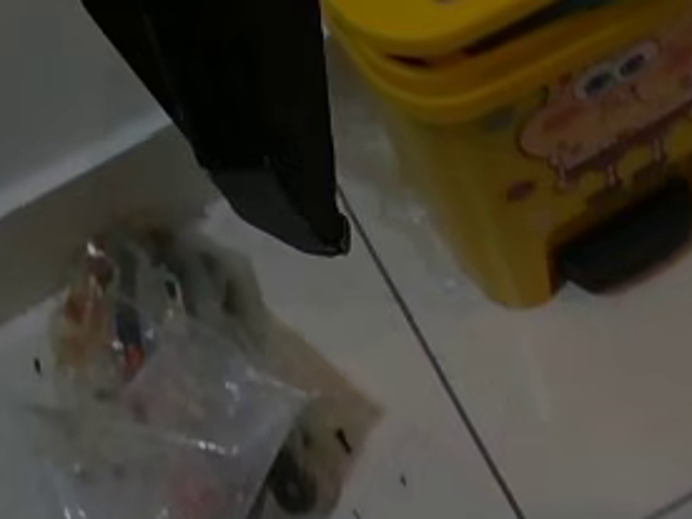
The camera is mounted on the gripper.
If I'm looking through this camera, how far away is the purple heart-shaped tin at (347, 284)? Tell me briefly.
I don't see any purple heart-shaped tin in this image.
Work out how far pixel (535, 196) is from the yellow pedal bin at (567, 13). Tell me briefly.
The distance is about 14 centimeters.
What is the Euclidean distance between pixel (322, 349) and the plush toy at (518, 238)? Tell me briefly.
I can't find the plush toy in this picture.
